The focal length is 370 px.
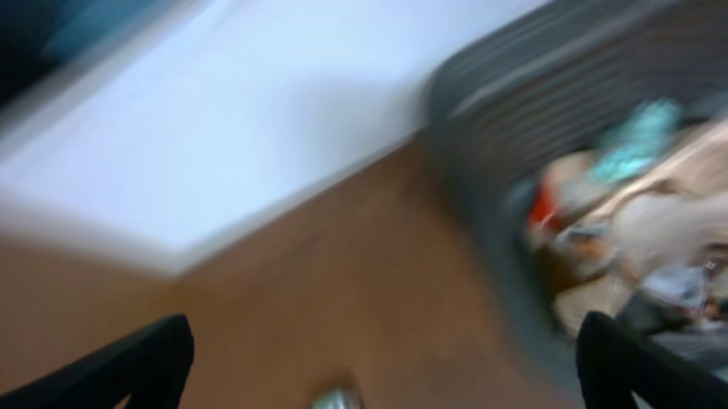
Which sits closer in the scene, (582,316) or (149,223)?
(582,316)

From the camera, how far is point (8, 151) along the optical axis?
492mm

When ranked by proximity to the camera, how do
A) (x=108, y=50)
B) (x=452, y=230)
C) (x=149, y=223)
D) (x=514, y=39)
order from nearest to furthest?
(x=514, y=39)
(x=108, y=50)
(x=452, y=230)
(x=149, y=223)

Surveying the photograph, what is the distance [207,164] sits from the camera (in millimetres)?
602

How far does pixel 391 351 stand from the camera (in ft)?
1.761

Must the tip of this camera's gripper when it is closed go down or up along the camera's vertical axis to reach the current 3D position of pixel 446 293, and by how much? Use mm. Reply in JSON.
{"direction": "down", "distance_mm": 96}

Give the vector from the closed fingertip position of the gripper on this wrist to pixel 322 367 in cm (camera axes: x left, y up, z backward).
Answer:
(6.7, -21.9, -47.5)

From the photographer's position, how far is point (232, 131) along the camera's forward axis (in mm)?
557

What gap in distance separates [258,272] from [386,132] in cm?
34.9

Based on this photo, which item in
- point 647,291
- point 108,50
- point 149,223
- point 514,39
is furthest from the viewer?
point 149,223

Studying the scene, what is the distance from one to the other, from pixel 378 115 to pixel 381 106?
1.9 cm

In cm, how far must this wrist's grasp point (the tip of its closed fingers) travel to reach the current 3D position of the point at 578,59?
39.3

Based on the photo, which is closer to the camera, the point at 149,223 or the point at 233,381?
the point at 233,381

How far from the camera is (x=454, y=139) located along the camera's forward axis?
406 mm

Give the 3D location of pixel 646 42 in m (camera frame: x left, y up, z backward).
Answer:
(-0.285, 0.165, -0.371)

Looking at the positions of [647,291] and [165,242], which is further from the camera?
[165,242]

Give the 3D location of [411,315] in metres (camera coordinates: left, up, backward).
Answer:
(-0.066, -0.163, -0.547)

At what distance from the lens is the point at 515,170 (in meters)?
0.491

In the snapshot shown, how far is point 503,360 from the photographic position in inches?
18.65

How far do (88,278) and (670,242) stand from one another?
0.889 m

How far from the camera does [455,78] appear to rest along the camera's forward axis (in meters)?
0.357

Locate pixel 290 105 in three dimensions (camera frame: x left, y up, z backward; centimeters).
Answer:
(11.2, 14.7, -54.4)

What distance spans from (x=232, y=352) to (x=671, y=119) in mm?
743

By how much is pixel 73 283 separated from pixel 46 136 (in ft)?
0.987

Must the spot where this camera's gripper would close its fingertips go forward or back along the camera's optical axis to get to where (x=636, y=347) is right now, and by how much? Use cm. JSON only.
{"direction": "back", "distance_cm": 2.6}

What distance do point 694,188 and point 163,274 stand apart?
90.5 centimetres

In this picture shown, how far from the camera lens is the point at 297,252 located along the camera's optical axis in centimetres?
67.4
